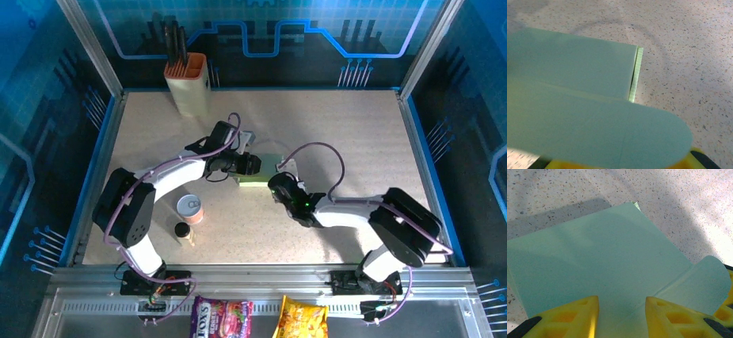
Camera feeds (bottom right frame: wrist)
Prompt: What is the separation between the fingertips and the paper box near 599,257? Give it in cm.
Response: 4.8 cm

